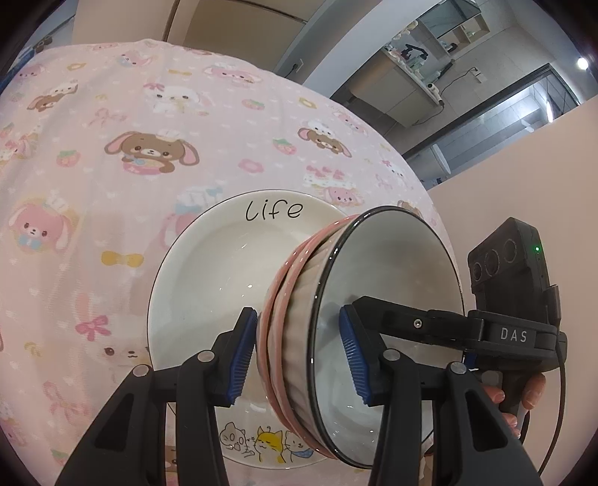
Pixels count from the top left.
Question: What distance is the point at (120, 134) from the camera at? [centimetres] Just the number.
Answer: 15.0

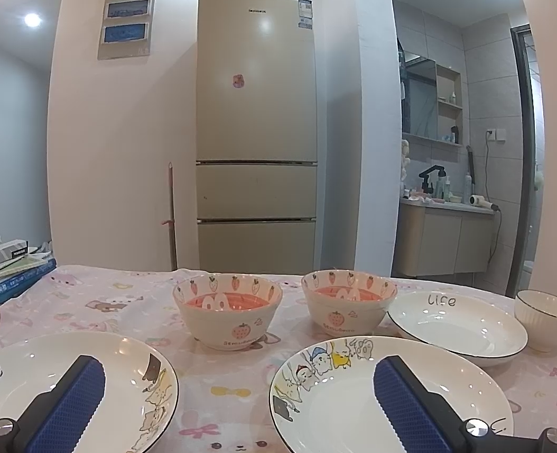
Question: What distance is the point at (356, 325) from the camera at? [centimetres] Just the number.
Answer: 34.7

